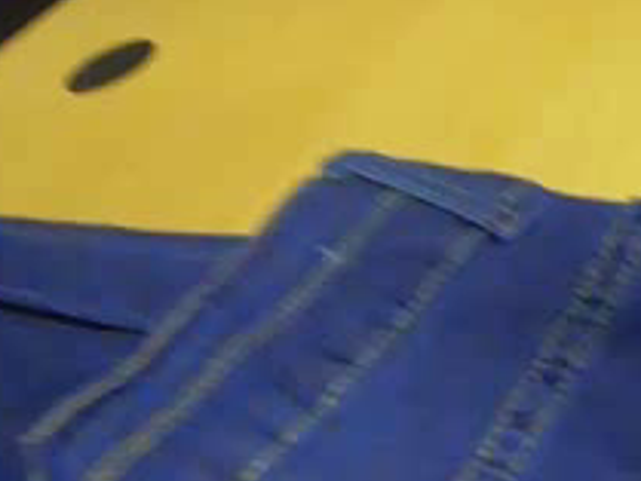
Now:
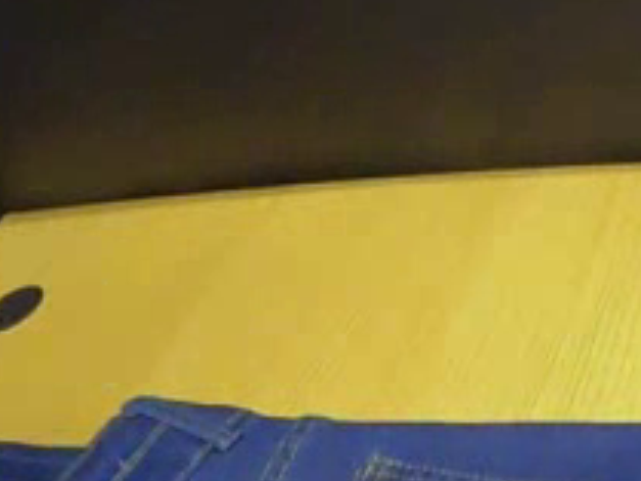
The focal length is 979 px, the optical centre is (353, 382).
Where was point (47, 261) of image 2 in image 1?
[162, 15]
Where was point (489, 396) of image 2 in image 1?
out of view
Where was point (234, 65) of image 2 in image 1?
out of view
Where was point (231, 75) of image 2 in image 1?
out of view
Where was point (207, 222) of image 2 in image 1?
out of view
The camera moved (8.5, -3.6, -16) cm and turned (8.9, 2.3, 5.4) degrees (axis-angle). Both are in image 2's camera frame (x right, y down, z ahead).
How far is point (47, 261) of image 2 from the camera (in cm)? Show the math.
In image 1: (162, 15)
Lens distortion: too large to triangulate
Depth ≈ 70.0 cm
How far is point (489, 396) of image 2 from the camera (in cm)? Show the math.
In image 1: out of view, so can't triangulate
Depth ≈ 43.7 cm
